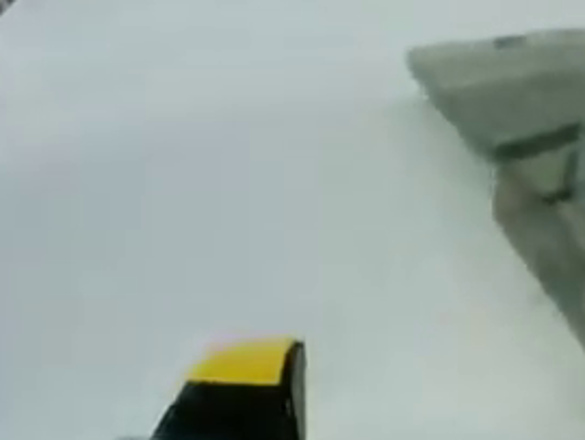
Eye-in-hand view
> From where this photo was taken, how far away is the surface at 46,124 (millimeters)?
~388 mm
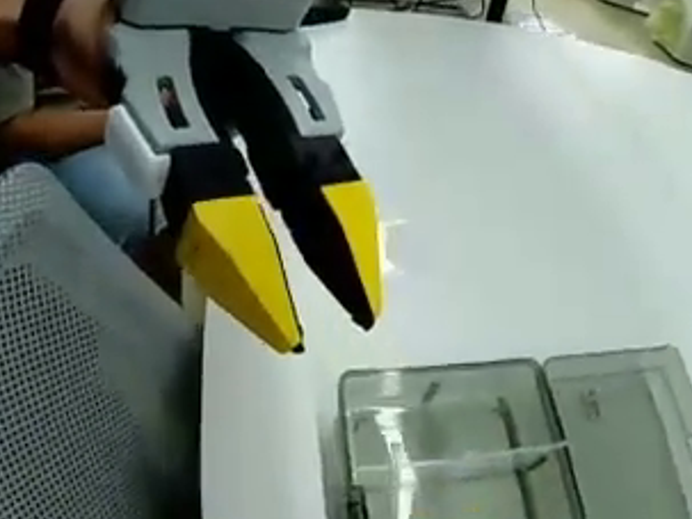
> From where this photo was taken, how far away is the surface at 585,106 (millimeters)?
~564 mm
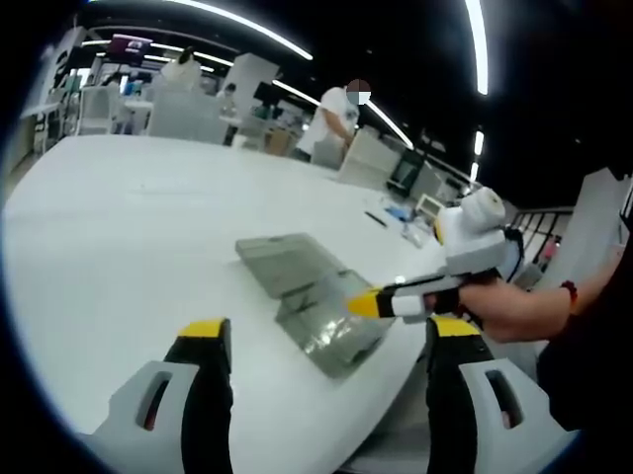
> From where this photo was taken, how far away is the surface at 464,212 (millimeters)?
~159 mm
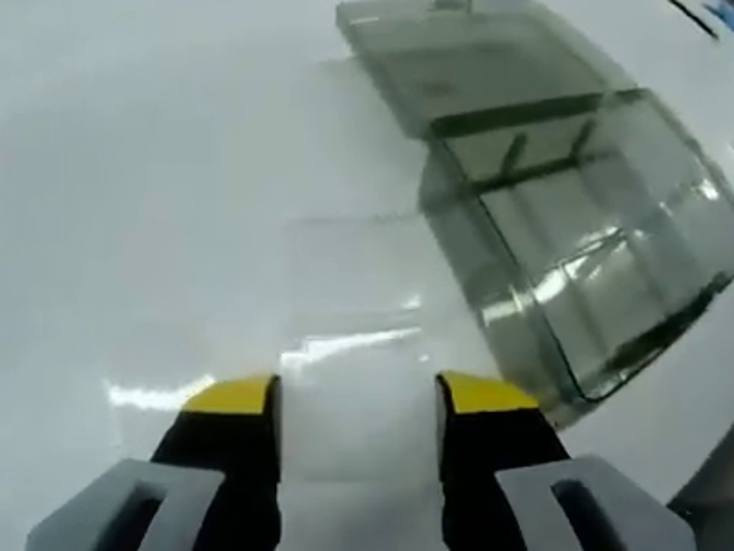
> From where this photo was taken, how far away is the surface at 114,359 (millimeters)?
~137 mm
